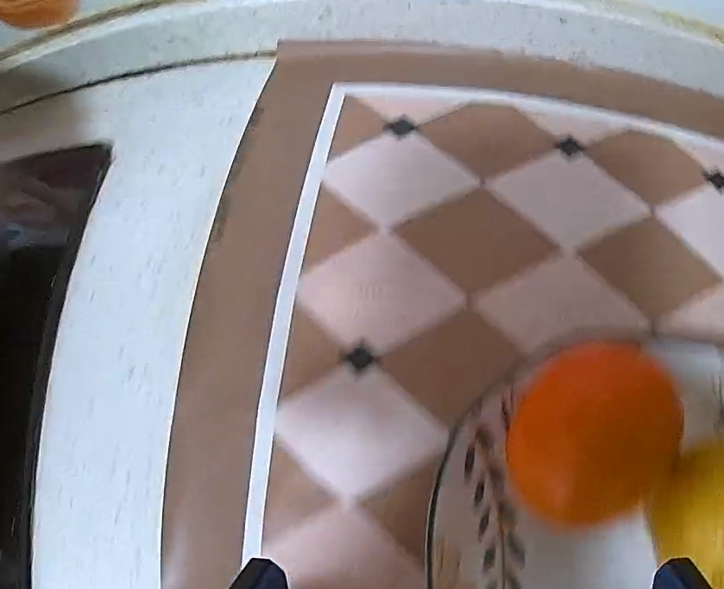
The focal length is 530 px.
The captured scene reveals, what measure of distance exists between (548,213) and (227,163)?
6.43 inches

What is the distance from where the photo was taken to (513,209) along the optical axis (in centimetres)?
23.7

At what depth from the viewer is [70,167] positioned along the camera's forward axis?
292 millimetres

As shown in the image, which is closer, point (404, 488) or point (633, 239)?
point (404, 488)

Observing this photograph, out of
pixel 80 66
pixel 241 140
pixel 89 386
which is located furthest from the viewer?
pixel 80 66

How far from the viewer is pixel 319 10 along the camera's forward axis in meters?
0.262

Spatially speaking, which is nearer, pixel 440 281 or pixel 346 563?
pixel 346 563

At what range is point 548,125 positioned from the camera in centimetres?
25.2

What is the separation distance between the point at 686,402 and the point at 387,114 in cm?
19.9

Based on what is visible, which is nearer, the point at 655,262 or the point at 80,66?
the point at 655,262

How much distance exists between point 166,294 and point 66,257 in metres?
0.079

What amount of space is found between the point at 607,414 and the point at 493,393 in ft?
0.163

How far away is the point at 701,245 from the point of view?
219mm

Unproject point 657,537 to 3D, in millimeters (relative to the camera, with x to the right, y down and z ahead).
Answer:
(99, 79, 143)

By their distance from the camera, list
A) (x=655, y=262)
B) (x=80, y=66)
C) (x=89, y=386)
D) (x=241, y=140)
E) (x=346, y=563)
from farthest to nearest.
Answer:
(x=80, y=66), (x=241, y=140), (x=89, y=386), (x=655, y=262), (x=346, y=563)

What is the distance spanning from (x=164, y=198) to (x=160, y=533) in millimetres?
167

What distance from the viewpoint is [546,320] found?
217 millimetres

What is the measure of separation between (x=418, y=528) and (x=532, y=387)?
8.1cm

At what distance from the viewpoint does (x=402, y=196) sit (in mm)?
247

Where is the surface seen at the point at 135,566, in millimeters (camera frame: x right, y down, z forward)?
(-113, 117, 208)

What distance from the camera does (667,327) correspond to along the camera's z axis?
0.683 feet

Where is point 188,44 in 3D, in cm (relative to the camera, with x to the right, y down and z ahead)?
(-11.1, -15.8, 29.1)

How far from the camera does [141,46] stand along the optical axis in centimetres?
29.1
